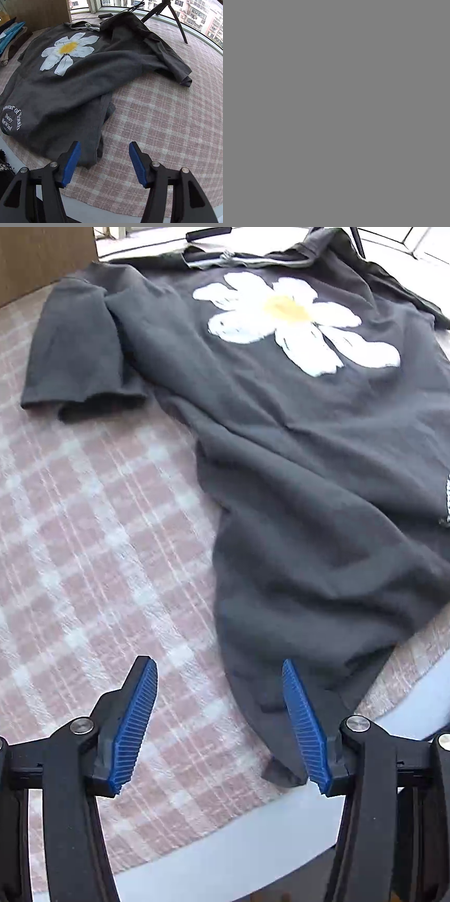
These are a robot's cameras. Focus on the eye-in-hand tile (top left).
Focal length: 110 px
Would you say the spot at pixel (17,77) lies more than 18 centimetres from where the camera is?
Yep.
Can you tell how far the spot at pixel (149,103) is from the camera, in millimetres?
208 millimetres.
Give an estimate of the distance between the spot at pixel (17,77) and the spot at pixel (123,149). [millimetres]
372 millimetres.
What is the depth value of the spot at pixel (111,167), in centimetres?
17 centimetres.
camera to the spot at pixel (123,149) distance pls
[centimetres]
18 centimetres.
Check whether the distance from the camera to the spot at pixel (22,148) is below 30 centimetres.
Yep.
